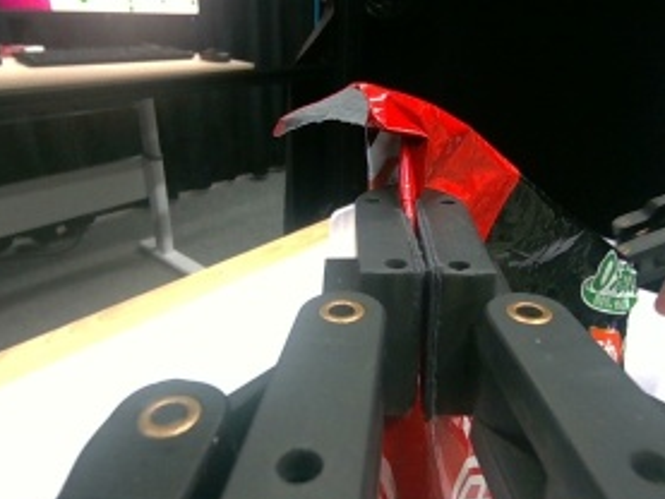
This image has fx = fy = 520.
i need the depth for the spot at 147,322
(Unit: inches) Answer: 18.7 in.
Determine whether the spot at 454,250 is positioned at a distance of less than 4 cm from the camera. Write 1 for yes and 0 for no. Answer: 0
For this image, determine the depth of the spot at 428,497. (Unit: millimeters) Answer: 94 mm.
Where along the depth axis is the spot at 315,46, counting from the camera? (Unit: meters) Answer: 1.516 m.
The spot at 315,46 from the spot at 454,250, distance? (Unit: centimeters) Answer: 154.6 cm.
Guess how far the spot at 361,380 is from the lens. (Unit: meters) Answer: 0.062 m.
